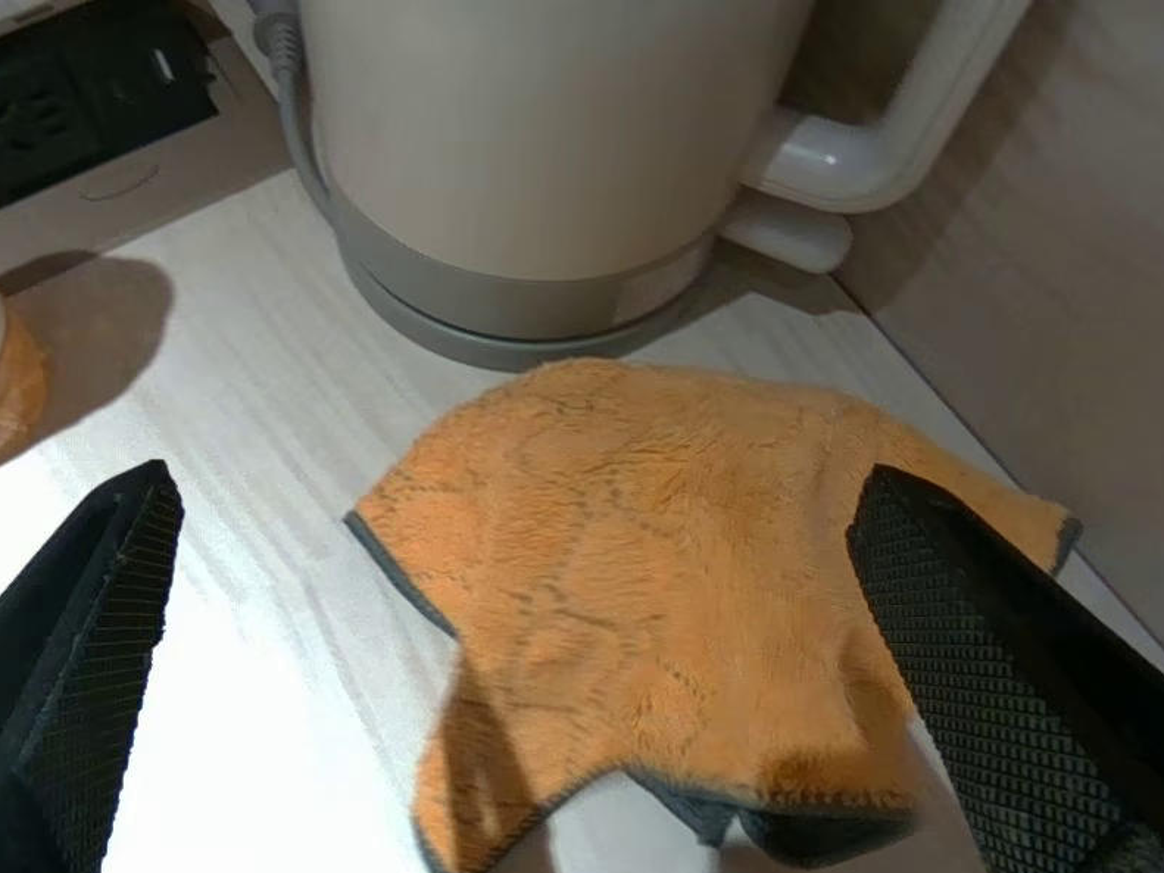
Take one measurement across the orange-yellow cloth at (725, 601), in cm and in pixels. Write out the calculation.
Real span ≈ 12.2 cm
Edge pixels: (684, 370), (763, 809)
Span in the image = sqrt((763 - 684)^2 + (809 - 370)^2) = 446 px
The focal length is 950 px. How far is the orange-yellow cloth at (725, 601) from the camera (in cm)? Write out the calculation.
Depth = focal length * real span / span in the image = 950 * 12.2 / 446 = 26.0 cm
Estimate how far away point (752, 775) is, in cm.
22.6
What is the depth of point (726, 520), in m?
0.234
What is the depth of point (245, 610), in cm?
29.5
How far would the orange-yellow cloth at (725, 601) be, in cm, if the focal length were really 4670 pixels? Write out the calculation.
Depth = focal length * real span / span in the image = 4670 * 12.2 / 446 = 127.7 cm
